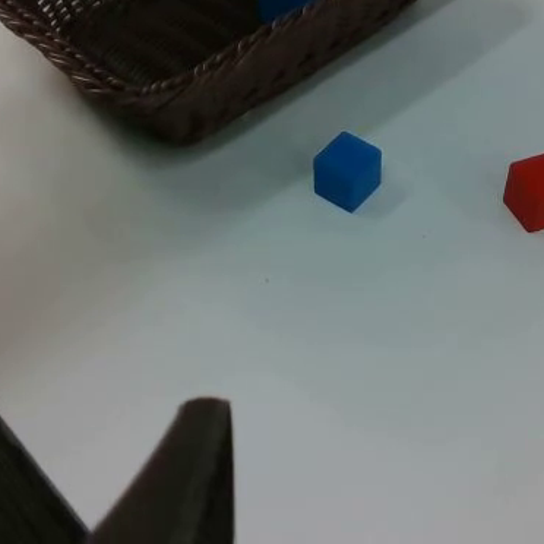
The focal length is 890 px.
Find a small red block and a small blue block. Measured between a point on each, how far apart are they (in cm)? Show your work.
Small red block: at (541, 189), depth ~ 48.2 cm
Small blue block: at (347, 167), depth ~ 50.1 cm
Difference across the image ~ 10.4 cm
Depth difference = 50.1 - 48.2 = 1.9 cm
Distance = sqrt(difference across the image**2 + depth difference**2) = sqrt(10.4**2 + 1.9**2) = 10.6 cm
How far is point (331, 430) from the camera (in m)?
0.425
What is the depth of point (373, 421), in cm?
42.7
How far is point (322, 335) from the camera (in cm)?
46.1
